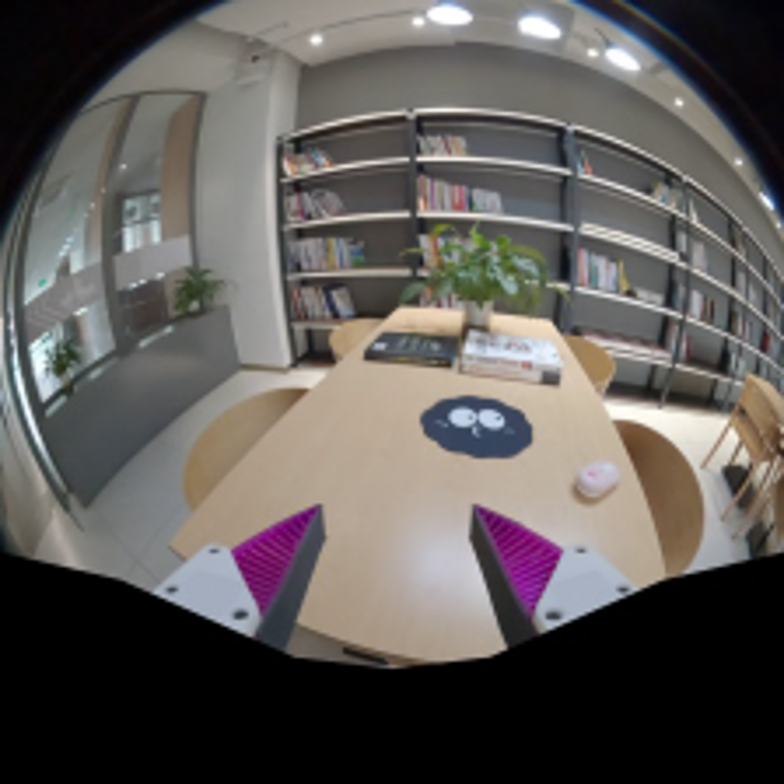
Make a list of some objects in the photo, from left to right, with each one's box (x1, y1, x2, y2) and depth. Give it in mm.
1. green potted plant: [175, 266, 224, 315], 2204 mm
2. wooden chair: [182, 388, 308, 508], 666 mm
3. wooden chair: [329, 318, 382, 360], 1172 mm
4. white book: [332, 287, 357, 318], 2429 mm
5. black book: [364, 332, 458, 368], 857 mm
6. green potted plant: [402, 224, 550, 329], 816 mm
7. black mouse pad: [420, 396, 532, 458], 568 mm
8. white book: [462, 329, 564, 371], 776 mm
9. wooden chair: [564, 336, 616, 396], 954 mm
10. pink computer mouse: [578, 462, 620, 497], 375 mm

